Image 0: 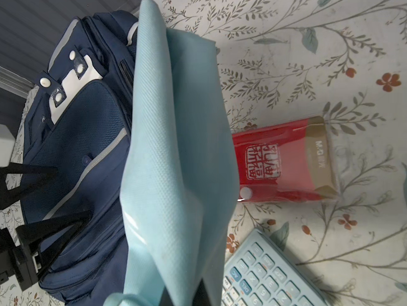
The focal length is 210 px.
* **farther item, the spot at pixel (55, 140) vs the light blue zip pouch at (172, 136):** the spot at pixel (55, 140)
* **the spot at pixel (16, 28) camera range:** 54.2 cm
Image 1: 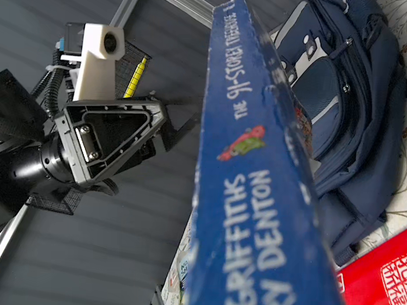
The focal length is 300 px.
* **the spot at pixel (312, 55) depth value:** 43.3 cm
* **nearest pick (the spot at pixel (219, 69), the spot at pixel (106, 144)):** the spot at pixel (219, 69)
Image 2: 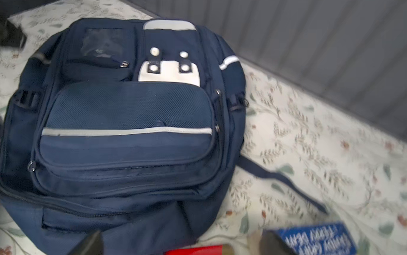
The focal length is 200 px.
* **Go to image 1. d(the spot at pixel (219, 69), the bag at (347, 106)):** 25.2 cm
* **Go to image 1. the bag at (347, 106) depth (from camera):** 30.8 cm
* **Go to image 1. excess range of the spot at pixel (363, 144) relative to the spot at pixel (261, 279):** 22.7 cm
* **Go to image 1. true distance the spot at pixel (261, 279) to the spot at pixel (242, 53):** 8.3 cm
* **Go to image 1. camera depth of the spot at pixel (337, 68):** 35.0 cm
